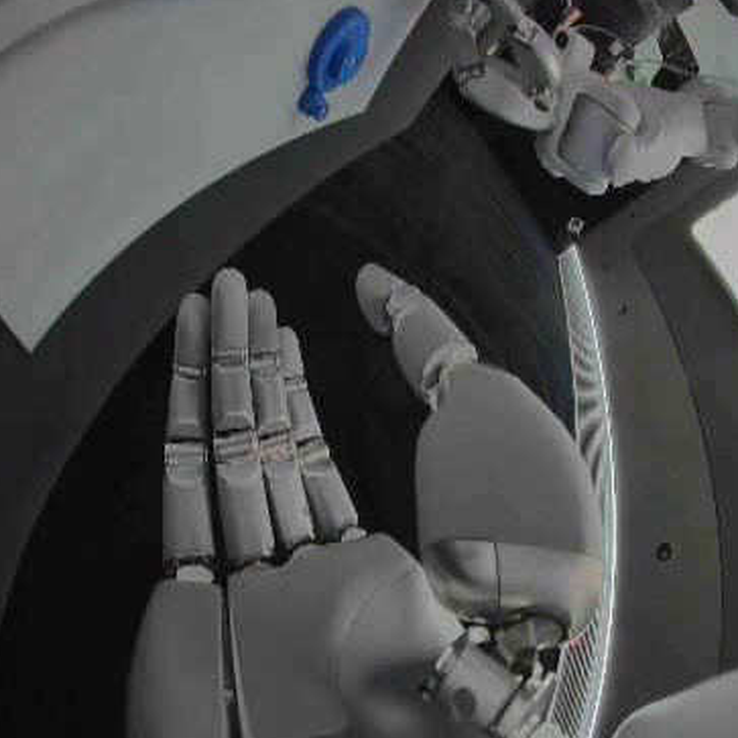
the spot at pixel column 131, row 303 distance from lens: 6.3 inches
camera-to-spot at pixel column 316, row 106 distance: 7.0 inches
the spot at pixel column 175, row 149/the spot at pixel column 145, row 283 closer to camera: the spot at pixel column 175, row 149
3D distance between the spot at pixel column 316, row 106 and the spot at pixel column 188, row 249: 5.6 inches
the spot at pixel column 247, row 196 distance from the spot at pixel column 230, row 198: 1.0 inches
